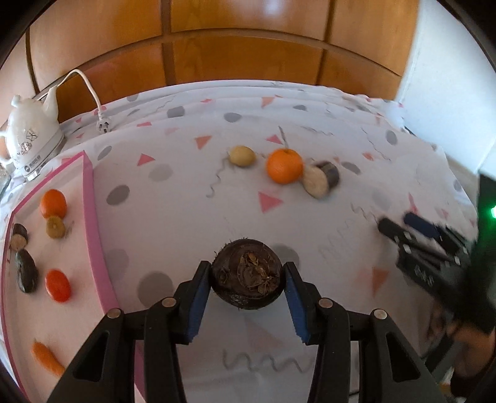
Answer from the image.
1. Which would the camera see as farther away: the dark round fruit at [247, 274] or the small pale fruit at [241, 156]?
Between the dark round fruit at [247, 274] and the small pale fruit at [241, 156], the one lying at greater depth is the small pale fruit.
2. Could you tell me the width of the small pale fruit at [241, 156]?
To fit around the small pale fruit at [241, 156], the fingers should spread 3.1 cm.
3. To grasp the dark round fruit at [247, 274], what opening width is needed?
To grasp the dark round fruit at [247, 274], the gripper must open about 4.3 cm.
